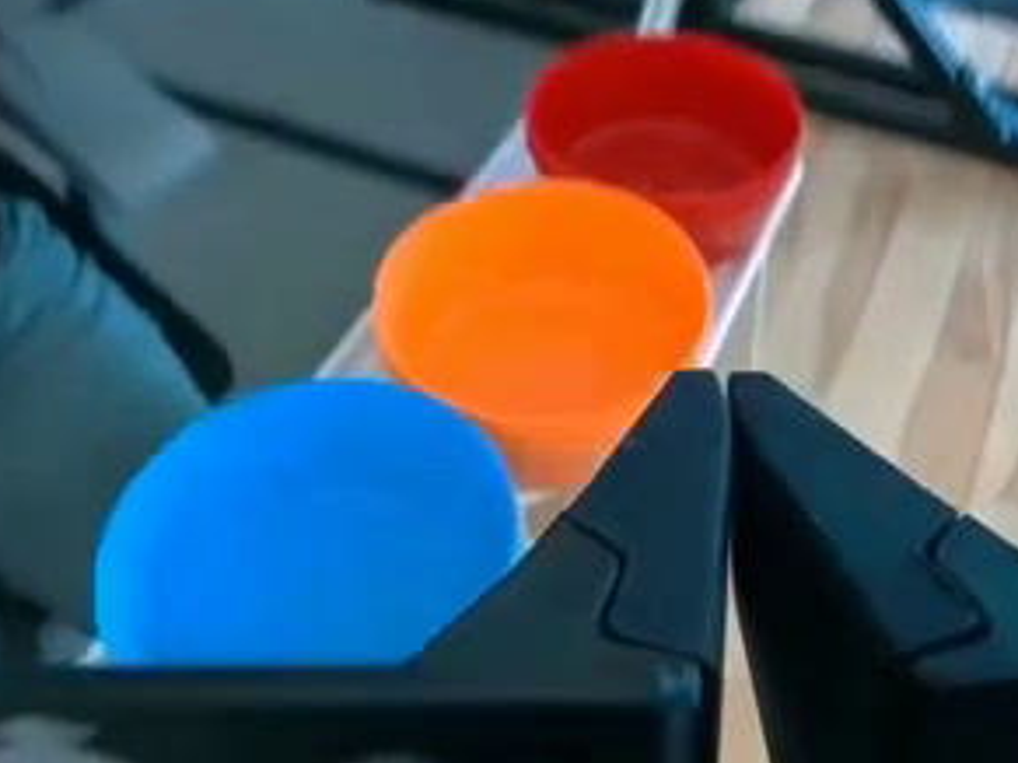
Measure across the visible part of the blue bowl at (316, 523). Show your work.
Physical size ≈ 12.3 cm
Edges: (106, 525), (522, 525)
Size in the image = 522 - 106 = 416 px
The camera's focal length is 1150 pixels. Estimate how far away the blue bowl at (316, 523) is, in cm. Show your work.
Depth = focal length × physical size / size in the image = 1150 × 12.3 / 416 = 34.0 cm
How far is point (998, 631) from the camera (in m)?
0.06
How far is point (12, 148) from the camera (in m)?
0.96
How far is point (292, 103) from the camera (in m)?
2.20
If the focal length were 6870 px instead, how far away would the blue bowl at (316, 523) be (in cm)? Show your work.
Depth = focal length × physical size / size in the image = 6870 × 12.3 / 416 = 203.1 cm
